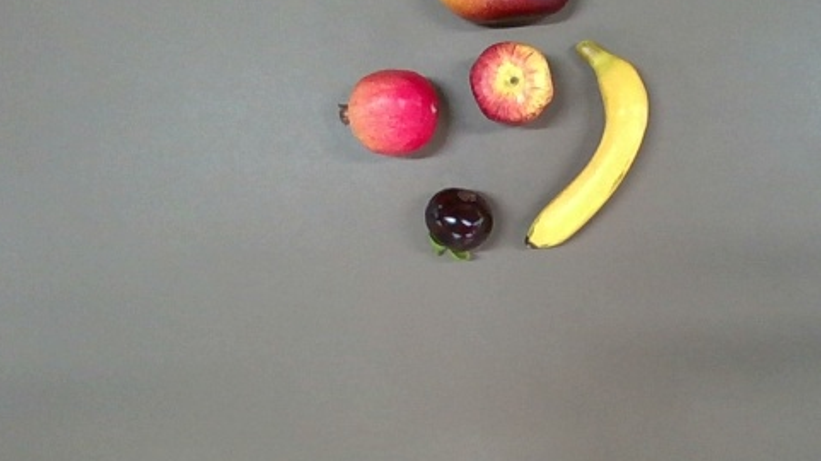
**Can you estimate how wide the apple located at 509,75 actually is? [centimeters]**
6.9cm

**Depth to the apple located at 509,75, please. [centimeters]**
55.4cm

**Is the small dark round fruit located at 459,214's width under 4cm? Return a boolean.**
false

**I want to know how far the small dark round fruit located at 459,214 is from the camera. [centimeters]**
58.8cm

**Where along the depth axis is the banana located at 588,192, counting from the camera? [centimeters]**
59.2cm

